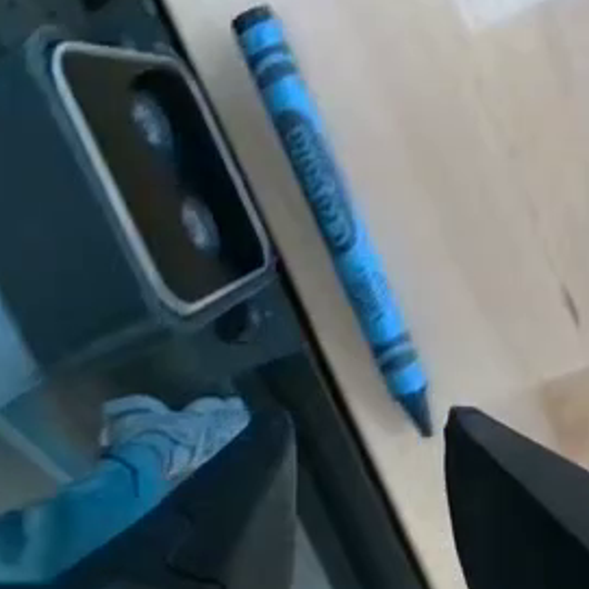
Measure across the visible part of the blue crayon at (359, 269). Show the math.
Actual size ~ 9.3 cm
Endpoints: (249, 9), (428, 433)
Apparent size = sqrt((428 - 249)**2 + (433 - 9)**2) = 460 px
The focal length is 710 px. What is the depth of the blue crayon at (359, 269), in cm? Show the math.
Depth = focal length * actual size / apparent size = 710 * 9.3 / 460 = 14.4 cm
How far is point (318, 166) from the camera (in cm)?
13.8
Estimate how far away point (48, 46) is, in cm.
10.0
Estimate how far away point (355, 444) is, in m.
0.160
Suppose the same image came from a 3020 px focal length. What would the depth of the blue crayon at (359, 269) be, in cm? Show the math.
Depth = focal length * actual size / apparent size = 3020 * 9.3 / 460 = 61.1 cm
